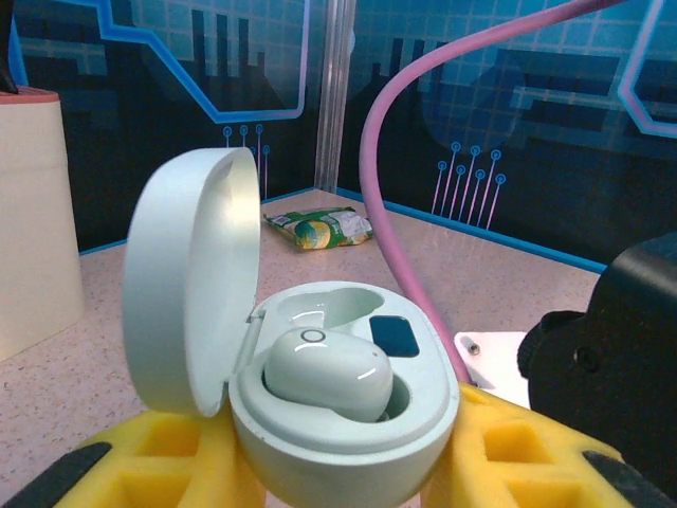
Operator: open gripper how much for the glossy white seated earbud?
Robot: Around 12 mm.
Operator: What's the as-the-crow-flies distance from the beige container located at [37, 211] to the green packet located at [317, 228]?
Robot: Around 341 mm.
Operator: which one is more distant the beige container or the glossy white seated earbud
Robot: The beige container.
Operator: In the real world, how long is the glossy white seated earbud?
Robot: Around 21 mm.
